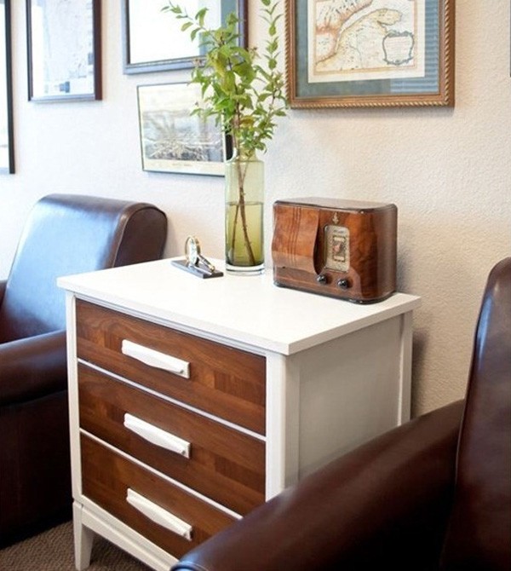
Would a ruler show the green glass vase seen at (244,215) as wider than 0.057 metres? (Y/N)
Y
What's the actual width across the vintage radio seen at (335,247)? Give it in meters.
About 0.27 metres
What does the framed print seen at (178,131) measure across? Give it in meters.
About 0.31 metres
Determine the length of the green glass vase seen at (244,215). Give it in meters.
About 0.28 metres
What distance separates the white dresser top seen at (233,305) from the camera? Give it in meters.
About 2.43 metres
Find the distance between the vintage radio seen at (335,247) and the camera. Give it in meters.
About 2.46 metres
